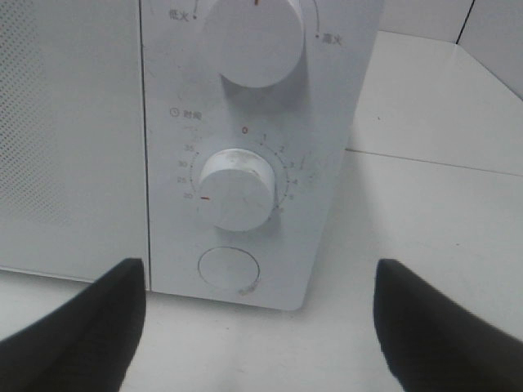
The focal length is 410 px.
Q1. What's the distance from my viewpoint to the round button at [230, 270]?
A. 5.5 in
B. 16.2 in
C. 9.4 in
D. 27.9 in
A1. C

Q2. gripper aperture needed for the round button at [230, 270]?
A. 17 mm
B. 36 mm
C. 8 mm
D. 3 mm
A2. B

